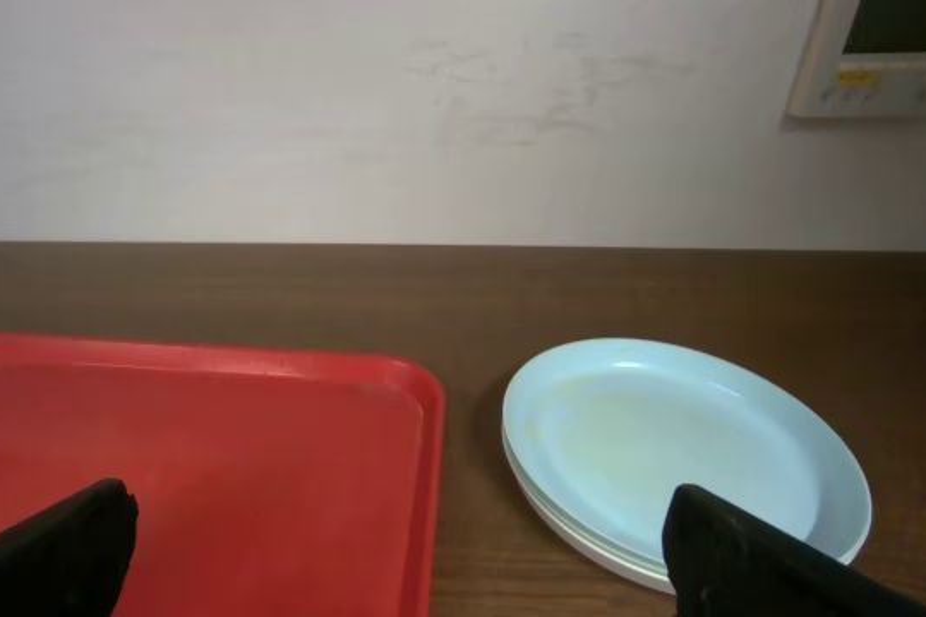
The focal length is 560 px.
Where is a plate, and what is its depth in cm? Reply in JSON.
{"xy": [638, 417], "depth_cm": 35.7}
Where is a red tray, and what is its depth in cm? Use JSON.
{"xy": [270, 446], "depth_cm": 34.8}
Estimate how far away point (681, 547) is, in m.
0.09
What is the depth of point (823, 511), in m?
0.29
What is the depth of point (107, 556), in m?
0.09
